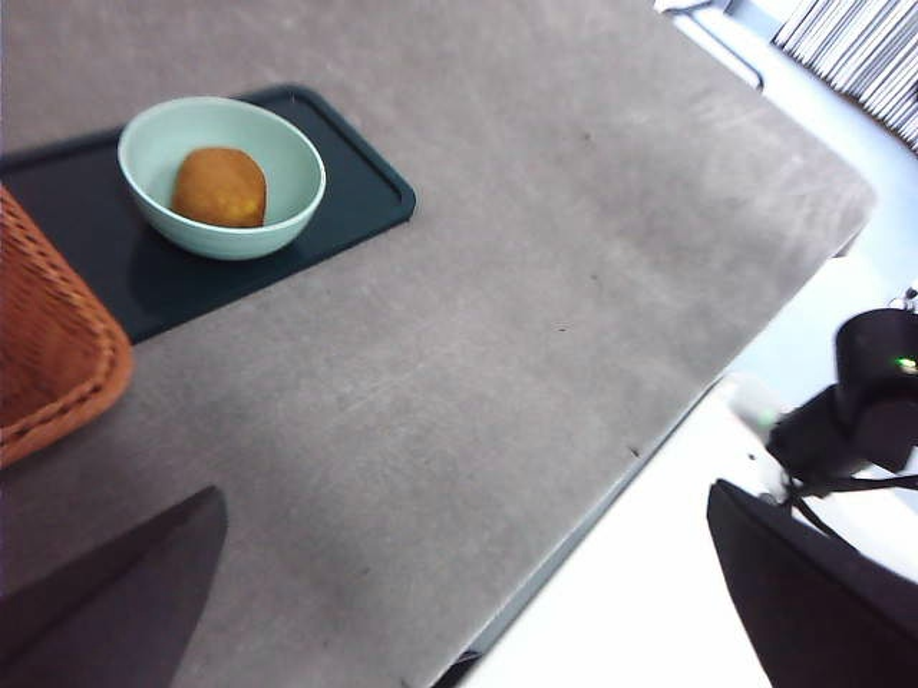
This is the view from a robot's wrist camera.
I'm trying to figure out where the round orange-brown fruit is compared to the tips of the gripper fingers. Can you give me x, y, z in meters? The axes follow the camera: x right, y down, z forward.

-0.156, -0.126, 0.285

